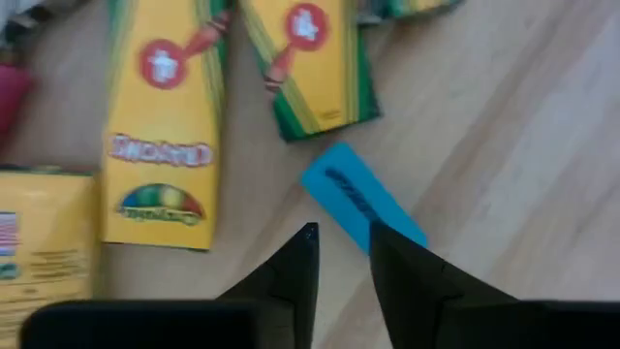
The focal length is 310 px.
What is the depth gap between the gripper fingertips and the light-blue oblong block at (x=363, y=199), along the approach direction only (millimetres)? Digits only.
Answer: 16
